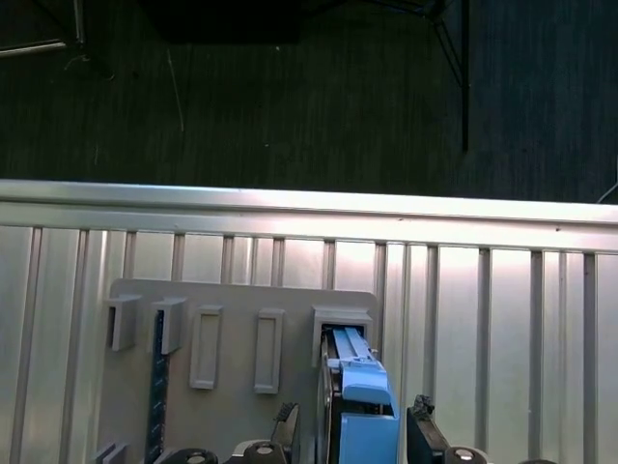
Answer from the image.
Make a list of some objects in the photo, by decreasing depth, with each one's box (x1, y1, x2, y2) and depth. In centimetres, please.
1. black metal stand: [0, 0, 114, 80], 101.1 cm
2. dark blue circuit board: [144, 311, 169, 464], 26.6 cm
3. blue plastic device: [327, 328, 400, 464], 13.4 cm

